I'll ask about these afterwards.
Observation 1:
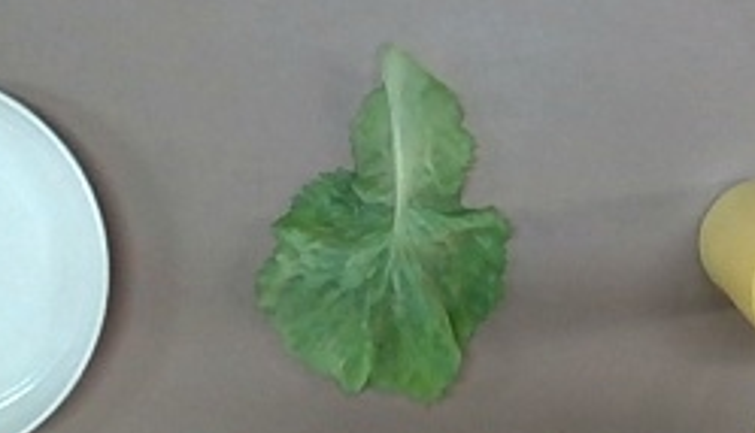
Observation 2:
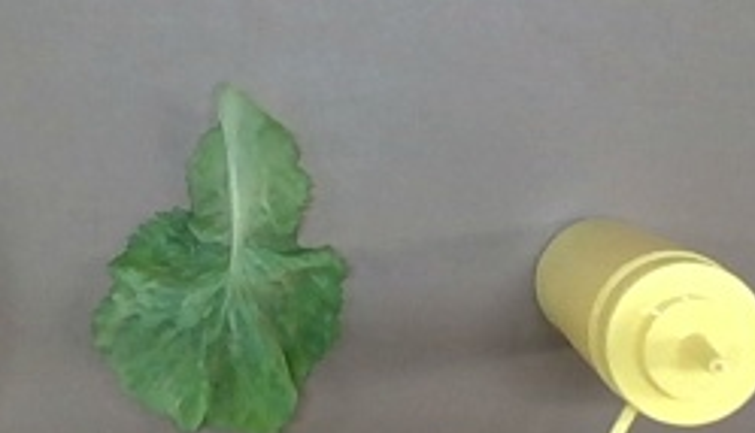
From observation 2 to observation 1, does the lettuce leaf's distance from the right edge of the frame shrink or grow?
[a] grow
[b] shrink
b
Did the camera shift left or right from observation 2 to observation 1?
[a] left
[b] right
a
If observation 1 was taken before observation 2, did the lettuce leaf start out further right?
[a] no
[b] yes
b
